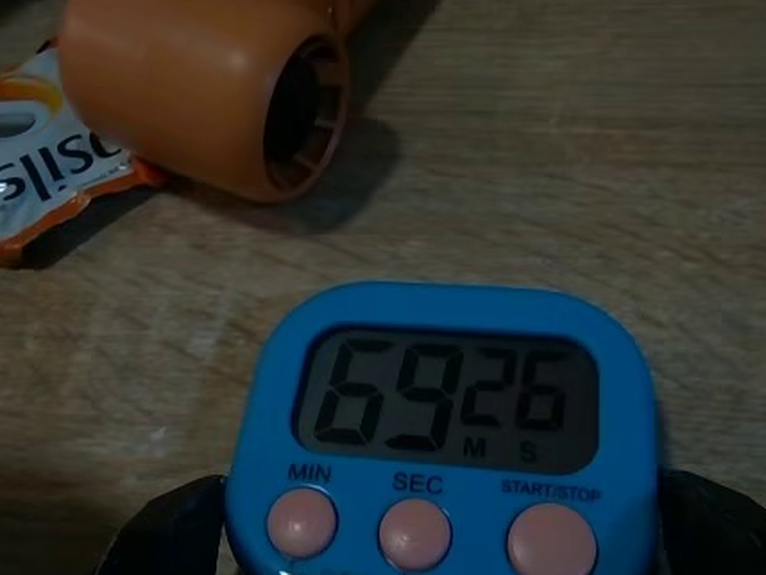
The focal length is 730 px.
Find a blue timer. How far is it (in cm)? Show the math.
Position in the image: (441, 461)
Endpoints: (241, 436), (655, 488)
Span in the image = √((655 − 241)² + (488 − 436)²) = 417 px
Physical span ≈ 6.4 cm
Distance from the camera = focal length × physical span ÷ span in the image = 730 × 6.4 ÷ 417 = 11.2 cm
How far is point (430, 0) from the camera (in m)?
0.204
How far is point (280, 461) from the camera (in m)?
0.114
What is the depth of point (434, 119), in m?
0.180
